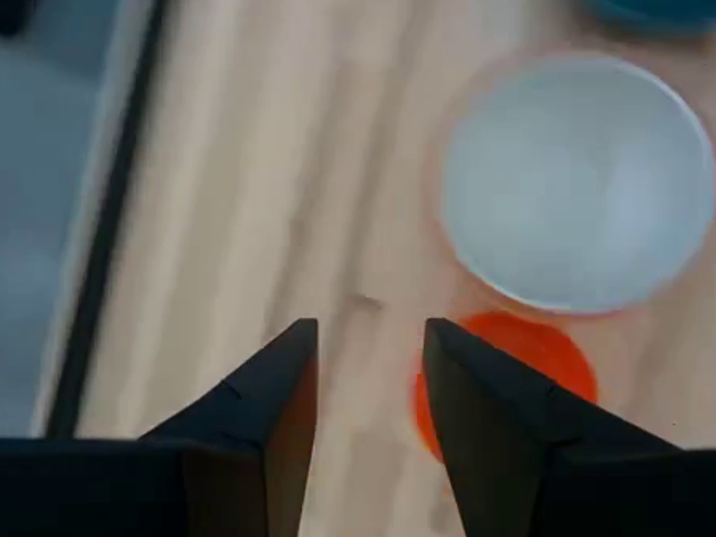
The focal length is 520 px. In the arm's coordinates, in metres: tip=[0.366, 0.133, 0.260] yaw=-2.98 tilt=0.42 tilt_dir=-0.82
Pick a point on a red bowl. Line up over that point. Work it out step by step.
Red bowl: at (544, 350)
Where the gripper would land: (427, 284)
Error right in the image: about 0.079 m
Error up in the image: about -0.045 m
Image right, in the arm's axes = (cos(yaw), sin(yaw)) = (cos(-2.98), sin(-2.98)) = (-0.987, -0.161)
Image up, in the arm's axes = (-sin(yaw), cos(yaw)) = (0.161, -0.987)
Move = error right * image right + error up * image up = 0.079 * (-0.987, -0.161) + (-0.045) * (0.161, -0.987) = (-0.085, 0.032) m
Goal = tip + move = (0.366, 0.133) + (-0.085, 0.032) = (0.281, 0.165) m
Length of the move = sqrt((-0.085)^2 + 0.032^2) = 0.091 m
Lined up to begin with (within 0.02 m)? 0.091 >= 0.02, so no
